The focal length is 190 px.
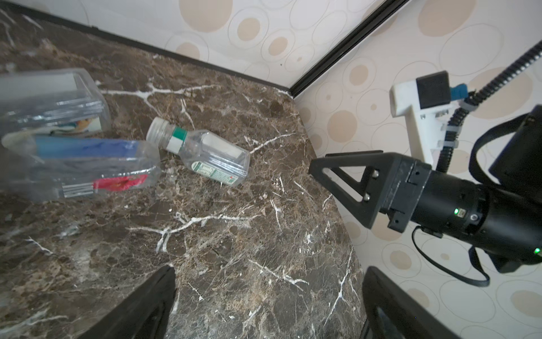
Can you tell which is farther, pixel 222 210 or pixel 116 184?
pixel 222 210

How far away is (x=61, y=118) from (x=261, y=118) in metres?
0.39

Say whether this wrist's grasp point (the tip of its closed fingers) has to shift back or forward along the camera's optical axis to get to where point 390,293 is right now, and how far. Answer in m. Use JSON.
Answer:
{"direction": "back", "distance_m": 0.019}

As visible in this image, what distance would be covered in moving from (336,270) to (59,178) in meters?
0.56

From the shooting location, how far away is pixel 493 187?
179 millimetres

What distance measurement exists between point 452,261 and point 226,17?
0.81 meters

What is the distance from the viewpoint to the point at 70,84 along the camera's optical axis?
0.683 feet

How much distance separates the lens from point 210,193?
1.121 ft

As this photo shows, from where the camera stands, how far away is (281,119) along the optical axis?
59.5cm

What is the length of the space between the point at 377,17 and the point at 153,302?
745 millimetres

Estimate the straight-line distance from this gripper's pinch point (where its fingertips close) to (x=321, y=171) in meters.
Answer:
0.13

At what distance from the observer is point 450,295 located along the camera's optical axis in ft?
1.74

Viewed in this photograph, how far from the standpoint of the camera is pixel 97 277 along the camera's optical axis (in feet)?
0.70

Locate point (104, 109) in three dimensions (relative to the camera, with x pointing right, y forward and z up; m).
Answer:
(-0.194, 0.224, 0.067)

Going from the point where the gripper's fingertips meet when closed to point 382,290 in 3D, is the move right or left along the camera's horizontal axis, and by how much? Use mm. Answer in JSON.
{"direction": "right", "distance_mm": 48}

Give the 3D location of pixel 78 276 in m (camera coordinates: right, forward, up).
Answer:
(-0.205, 0.203, -0.108)

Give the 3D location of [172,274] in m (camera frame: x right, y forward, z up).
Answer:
(-0.047, 0.092, -0.047)

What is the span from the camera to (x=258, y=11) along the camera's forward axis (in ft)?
1.39

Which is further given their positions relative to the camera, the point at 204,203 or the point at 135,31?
the point at 135,31

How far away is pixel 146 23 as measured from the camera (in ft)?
1.19

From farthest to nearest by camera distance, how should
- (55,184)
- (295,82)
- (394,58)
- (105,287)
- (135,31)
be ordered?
(295,82)
(394,58)
(135,31)
(105,287)
(55,184)

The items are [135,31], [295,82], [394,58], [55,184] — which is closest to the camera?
[55,184]

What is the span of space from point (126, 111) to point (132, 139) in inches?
1.81

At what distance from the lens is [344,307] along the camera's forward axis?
1.577 ft

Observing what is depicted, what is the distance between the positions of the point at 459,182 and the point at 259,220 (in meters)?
0.31

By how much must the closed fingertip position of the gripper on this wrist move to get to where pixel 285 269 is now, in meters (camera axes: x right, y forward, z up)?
(0.036, 0.302, -0.144)

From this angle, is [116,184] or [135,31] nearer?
[116,184]
